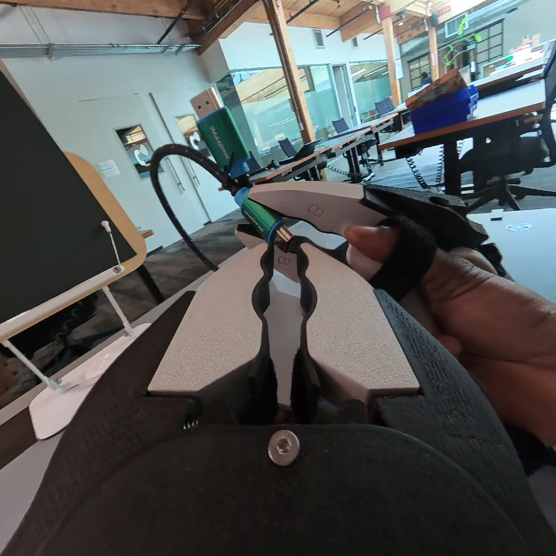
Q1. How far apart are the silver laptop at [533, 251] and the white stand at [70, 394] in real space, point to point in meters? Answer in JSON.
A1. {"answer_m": 0.78}

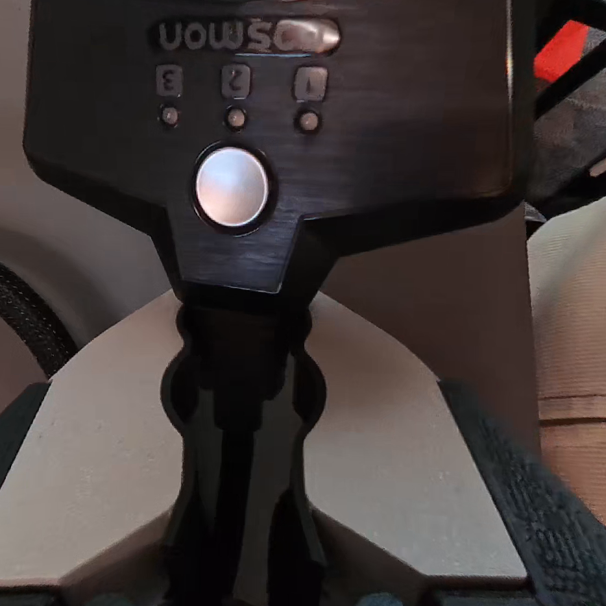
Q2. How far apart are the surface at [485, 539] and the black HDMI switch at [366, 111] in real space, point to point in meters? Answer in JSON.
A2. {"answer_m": 0.06}

